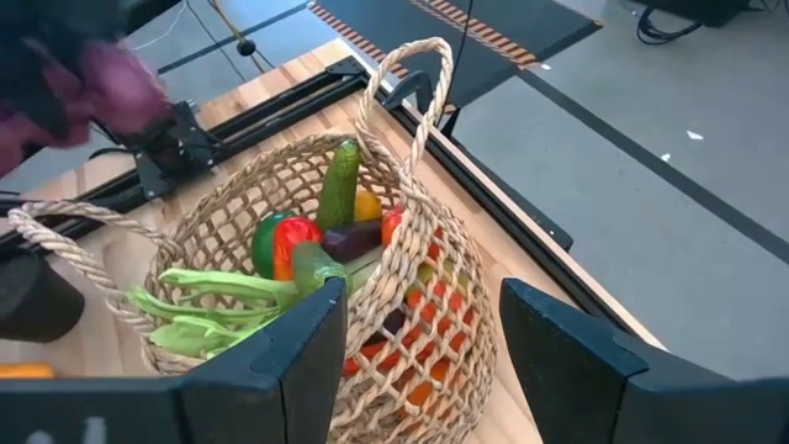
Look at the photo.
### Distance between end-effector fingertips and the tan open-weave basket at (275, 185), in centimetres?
~40.4 centimetres

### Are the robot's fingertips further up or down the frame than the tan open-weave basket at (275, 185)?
down

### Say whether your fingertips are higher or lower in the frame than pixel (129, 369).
higher

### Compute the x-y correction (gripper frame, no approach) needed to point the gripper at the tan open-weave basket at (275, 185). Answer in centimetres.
14.9 centimetres to the left, 7.0 centimetres down

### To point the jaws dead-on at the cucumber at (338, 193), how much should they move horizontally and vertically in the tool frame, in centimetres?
6.7 centimetres to the left, 6.5 centimetres down

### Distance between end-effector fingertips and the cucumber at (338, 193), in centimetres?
~33.2 centimetres

